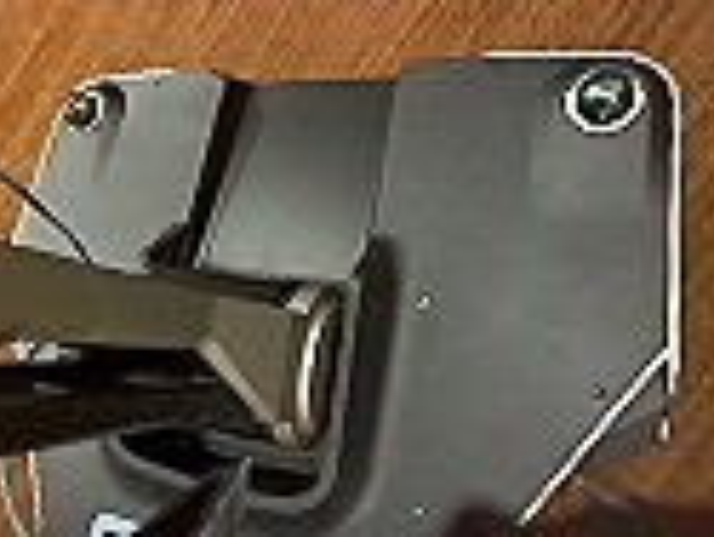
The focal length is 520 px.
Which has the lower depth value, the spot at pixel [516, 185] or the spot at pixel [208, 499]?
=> spot at pixel [208, 499]
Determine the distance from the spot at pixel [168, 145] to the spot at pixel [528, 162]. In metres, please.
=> 0.366
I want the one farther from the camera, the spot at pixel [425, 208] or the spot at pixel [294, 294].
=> spot at pixel [425, 208]
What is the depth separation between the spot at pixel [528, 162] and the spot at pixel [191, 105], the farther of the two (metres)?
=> 0.114
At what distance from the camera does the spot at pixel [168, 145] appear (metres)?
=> 0.548
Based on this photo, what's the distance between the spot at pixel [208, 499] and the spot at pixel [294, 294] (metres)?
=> 0.274
